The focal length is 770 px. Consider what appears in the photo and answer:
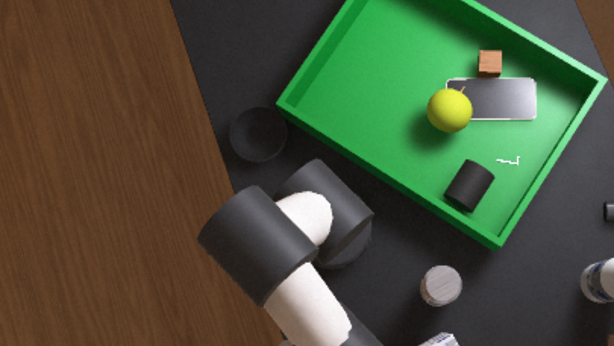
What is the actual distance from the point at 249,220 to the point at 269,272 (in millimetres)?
62

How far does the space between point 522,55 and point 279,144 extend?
0.41 m

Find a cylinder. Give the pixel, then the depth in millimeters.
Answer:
[469,185], 1143 millimeters

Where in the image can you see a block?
(488, 64)

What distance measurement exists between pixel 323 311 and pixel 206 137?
128.7 cm

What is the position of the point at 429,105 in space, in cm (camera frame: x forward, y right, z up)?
(116.7, 18.7, 10.3)

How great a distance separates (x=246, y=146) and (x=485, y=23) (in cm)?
42.5

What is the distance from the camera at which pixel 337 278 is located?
1193mm

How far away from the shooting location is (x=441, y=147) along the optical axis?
1212mm

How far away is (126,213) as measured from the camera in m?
2.10

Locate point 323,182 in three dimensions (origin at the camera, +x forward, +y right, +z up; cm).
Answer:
(99.4, 2.2, -1.3)

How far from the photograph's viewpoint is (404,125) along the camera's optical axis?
4.023 feet

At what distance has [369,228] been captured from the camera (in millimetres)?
1168

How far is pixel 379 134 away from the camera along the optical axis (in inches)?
48.33

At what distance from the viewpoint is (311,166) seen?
3.290 feet

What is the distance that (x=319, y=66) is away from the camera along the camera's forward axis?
123.6 centimetres
